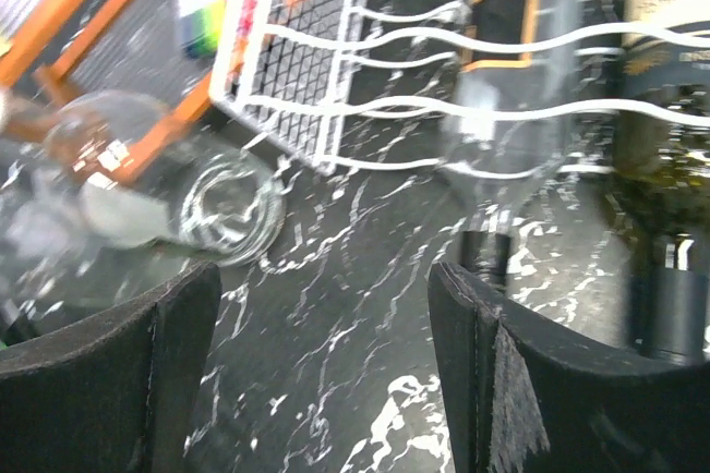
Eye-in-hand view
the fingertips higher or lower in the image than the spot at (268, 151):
lower
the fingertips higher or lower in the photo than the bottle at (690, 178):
lower
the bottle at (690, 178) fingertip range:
19.7 centimeters
